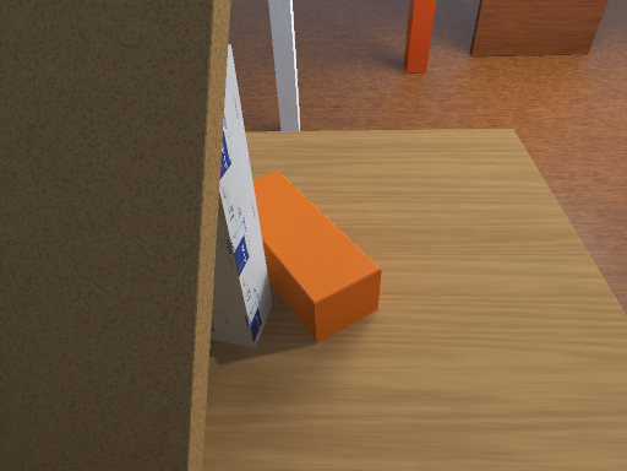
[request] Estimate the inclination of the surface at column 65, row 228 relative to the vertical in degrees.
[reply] 33°
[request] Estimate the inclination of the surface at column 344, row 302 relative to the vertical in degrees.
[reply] 0°
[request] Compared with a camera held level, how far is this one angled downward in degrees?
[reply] 42°
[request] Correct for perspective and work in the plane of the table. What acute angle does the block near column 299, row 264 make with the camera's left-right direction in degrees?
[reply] 58°
